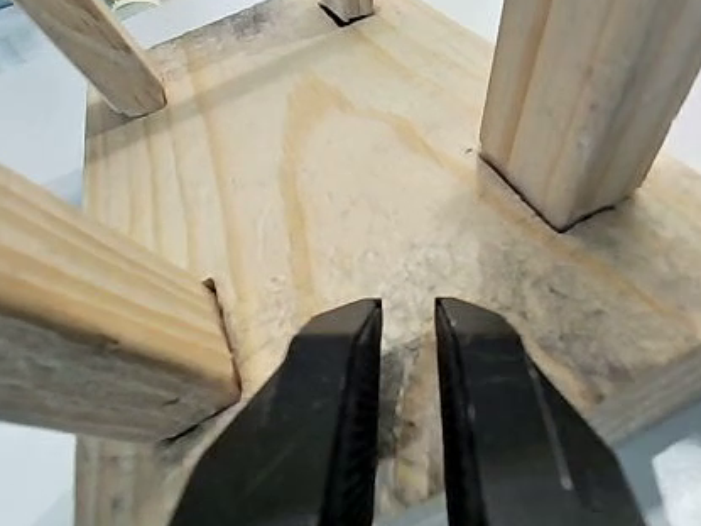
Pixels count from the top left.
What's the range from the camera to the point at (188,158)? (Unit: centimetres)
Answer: 18.7 centimetres
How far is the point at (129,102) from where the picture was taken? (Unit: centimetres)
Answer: 21.1 centimetres
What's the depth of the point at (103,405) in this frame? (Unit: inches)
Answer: 3.6 inches
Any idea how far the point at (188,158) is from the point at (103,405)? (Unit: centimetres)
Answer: 11.4 centimetres
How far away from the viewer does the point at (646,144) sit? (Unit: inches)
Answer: 4.0 inches
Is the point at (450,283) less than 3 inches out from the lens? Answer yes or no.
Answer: no
